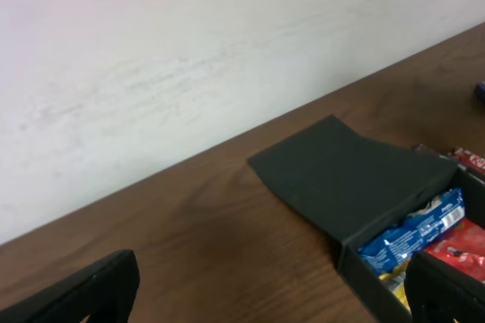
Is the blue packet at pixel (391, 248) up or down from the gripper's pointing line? down
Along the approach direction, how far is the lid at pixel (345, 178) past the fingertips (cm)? approx. 31.5 cm
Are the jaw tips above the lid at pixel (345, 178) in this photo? no
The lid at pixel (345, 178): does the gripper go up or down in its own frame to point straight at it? down
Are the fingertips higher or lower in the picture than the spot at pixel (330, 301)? higher
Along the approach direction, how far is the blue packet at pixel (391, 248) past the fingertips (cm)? approx. 19.8 cm
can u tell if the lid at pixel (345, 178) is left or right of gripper right
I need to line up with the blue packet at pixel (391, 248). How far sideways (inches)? 5.8 in to the right
